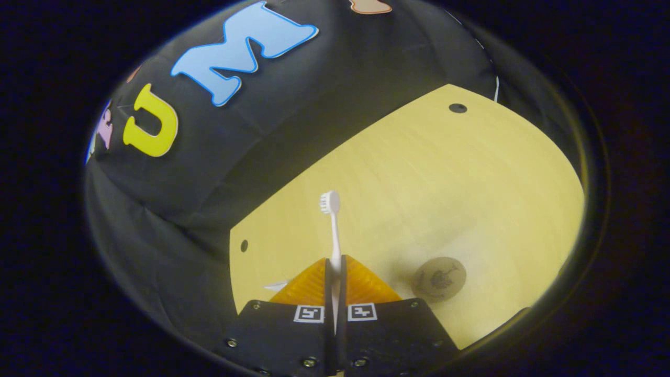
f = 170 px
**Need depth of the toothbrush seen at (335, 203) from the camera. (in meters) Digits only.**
0.166

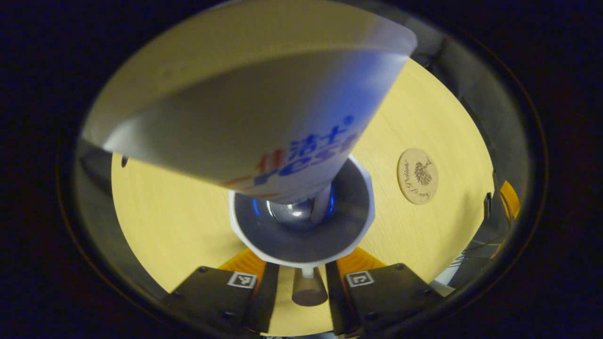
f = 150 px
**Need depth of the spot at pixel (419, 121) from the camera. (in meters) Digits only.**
0.234

